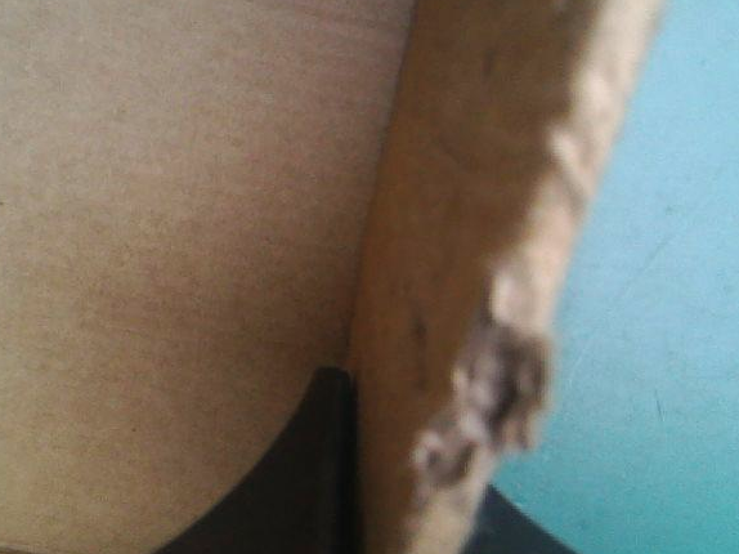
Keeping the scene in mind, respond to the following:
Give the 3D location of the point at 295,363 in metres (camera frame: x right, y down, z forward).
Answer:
(-0.019, 0.022, 0.161)

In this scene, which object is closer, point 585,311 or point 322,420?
point 322,420

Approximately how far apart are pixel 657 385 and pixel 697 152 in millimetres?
62

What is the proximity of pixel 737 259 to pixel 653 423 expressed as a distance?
4.8cm

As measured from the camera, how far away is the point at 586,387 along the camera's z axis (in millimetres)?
174

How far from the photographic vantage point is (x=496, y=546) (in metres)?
0.068

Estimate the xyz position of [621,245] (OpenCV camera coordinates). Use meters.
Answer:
(0.065, -0.008, 0.167)

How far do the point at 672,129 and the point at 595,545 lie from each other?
0.114 metres

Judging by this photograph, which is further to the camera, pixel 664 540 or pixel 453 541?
pixel 664 540

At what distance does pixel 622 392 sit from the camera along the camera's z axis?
0.174 m

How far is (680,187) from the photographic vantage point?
0.536ft

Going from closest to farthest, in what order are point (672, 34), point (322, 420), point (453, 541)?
point (453, 541), point (322, 420), point (672, 34)

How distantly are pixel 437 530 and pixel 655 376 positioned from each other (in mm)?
123

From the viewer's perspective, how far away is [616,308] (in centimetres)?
17.0

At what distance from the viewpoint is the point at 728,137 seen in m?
0.161

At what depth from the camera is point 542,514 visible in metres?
0.181

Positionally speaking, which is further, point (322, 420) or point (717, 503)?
point (717, 503)

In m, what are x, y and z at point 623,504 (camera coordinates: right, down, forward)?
(0.069, 0.062, 0.180)

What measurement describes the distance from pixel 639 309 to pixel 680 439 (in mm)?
38

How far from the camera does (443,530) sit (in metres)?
0.072

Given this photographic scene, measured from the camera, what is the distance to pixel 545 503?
180 millimetres

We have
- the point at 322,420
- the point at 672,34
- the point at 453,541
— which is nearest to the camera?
the point at 453,541
